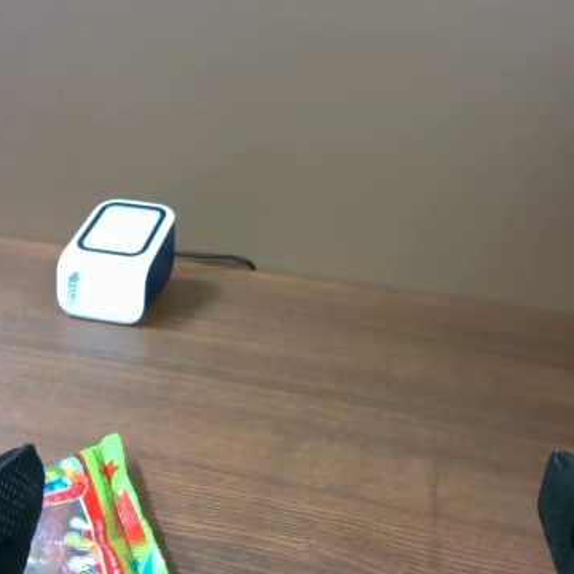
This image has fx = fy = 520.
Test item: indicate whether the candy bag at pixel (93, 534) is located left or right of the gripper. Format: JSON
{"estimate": "left"}
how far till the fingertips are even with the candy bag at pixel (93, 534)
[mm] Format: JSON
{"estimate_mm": 110}
